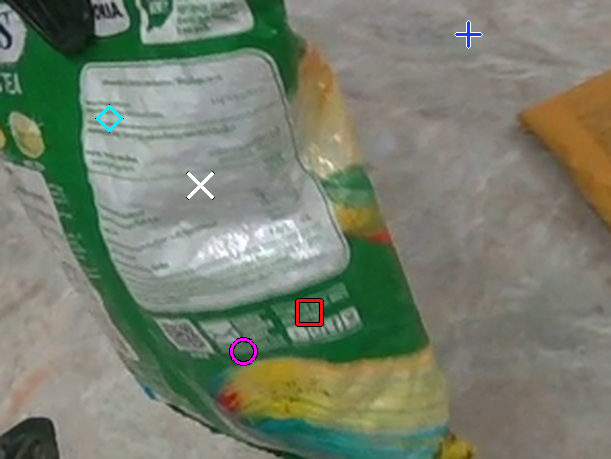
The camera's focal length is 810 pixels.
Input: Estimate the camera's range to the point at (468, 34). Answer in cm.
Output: 48.9
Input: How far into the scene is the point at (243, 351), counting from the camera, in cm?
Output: 18.3
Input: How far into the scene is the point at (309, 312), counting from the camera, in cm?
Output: 17.2
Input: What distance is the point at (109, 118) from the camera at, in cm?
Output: 16.7
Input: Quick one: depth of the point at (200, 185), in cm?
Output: 16.0
